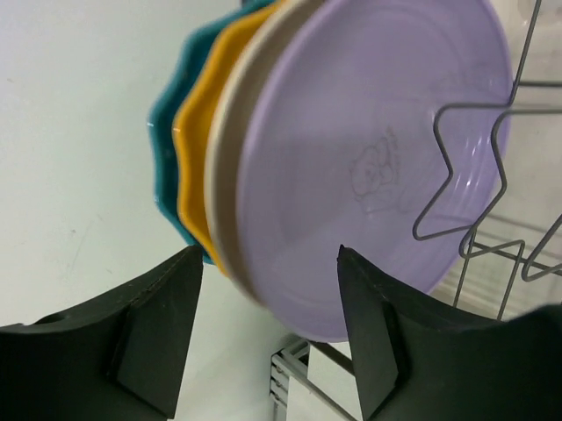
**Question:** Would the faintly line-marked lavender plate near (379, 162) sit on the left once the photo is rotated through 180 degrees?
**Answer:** yes

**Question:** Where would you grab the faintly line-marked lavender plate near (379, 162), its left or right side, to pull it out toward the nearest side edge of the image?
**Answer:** right

